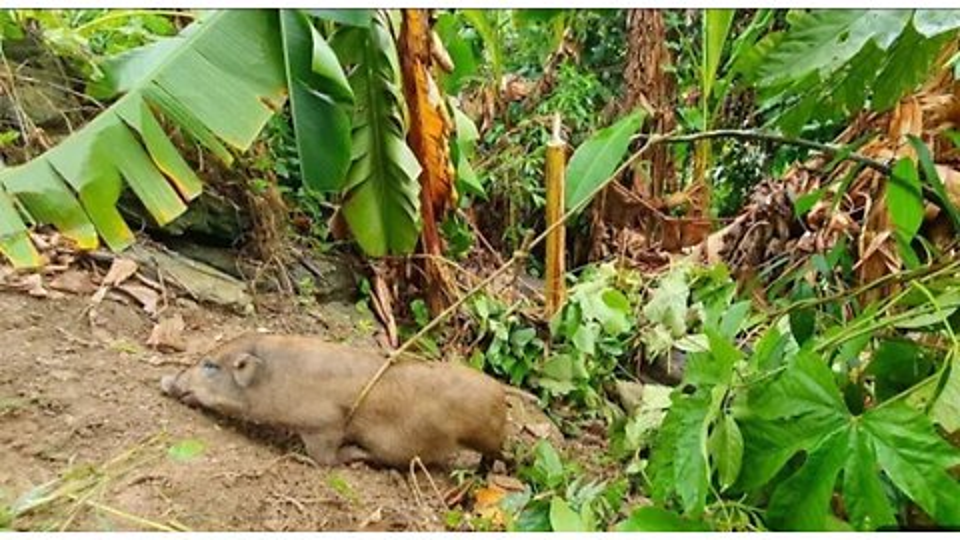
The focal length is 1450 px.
the tree trunk at (x=427, y=151) physical width: 0.3 feet
farther target (the large green banana leaf at (x=379, y=147), the tree trunk at (x=427, y=151)): the tree trunk
